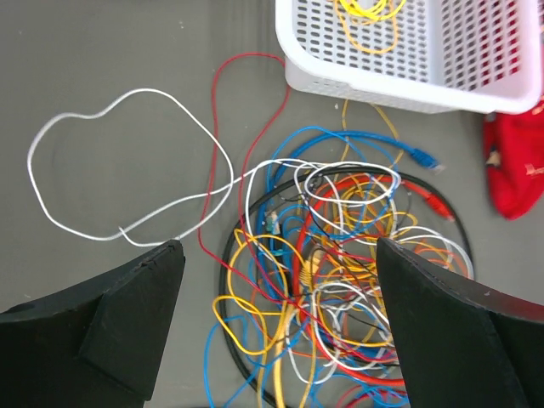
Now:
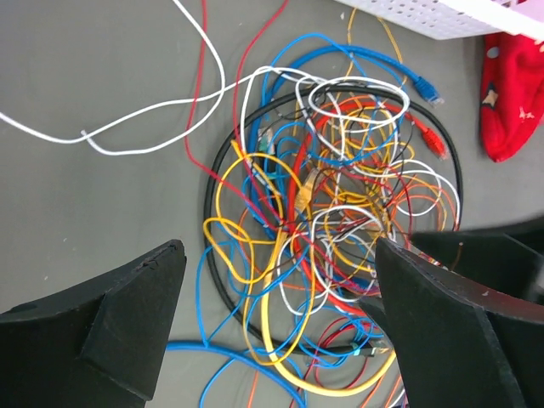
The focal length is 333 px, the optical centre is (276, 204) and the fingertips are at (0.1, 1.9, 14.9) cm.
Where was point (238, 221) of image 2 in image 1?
[249, 296]
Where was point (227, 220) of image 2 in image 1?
[237, 297]
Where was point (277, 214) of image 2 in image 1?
[283, 288]
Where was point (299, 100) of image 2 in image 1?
[297, 186]
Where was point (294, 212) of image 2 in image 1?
[299, 285]
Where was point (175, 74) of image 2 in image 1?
[191, 174]
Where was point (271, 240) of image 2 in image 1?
[279, 312]
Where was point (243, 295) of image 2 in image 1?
[257, 364]
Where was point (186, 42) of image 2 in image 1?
[200, 146]
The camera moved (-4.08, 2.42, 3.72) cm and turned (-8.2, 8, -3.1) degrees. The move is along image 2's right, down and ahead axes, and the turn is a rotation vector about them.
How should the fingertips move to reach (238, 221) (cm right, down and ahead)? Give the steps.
Match in image 1: (249, 296)
Lens distortion: small
With the camera's turn undone = (249, 296) rotated by (8.2, -8, 3.1) degrees = (199, 245)
Shift in x = 199 - 238 = -39 px
Pixels from centre = 199 - 276 = -77 px
Depth = (focal length * move right - pixels from centre * move ahead) / shift = (333 * (-4.08) - (-77) * 3.72) / (-39) = (-1358.64 - (-286.44)) / (-39) = -1072.2 / (-39) = 27.5 cm
Right of the camera = (x - centre x) * depth / focal length = (238 - 276) * 27.5 / 333 = -3.1 cm
Down from the camera = (y - centre y) * depth / focal length = (221 - 204) * 27.5 / 333 = 1.4 cm
From the fingertips = (right, down, depth) - fingertips = (-3.1, 1.4, 27.5) - (0.1, 1.9, 14.9) = (-3.2, -0.5, 12.6) cm
Is that point where the fingertips would close? no
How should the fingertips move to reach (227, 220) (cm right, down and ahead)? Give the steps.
Match in image 1: (237, 297)
Lens distortion: small
With the camera's turn undone = (237, 297) rotated by (8.2, -8, 3.1) degrees = (187, 246)
Shift in x = 187 - 227 = -40 px
Pixels from centre = 187 - 276 = -89 px
Depth = (focal length * move right - pixels from centre * move ahead) / shift = (333 * (-4.08) - (-89) * 3.72) / (-40) = (-1358.64 - (-331.08)) / (-40) = -1027.56 / (-40) = 25.7 cm
Right of the camera = (x - centre x) * depth / focal length = (227 - 276) * 25.7 / 333 = -3.8 cm
Down from the camera = (y - centre y) * depth / focal length = (220 - 204) * 25.7 / 333 = 1.2 cm
From the fingertips = (right, down, depth) - fingertips = (-3.8, 1.2, 25.7) - (0.1, 1.9, 14.9) = (-3.9, -0.7, 10.8) cm
Is that point where the fingertips would close? no
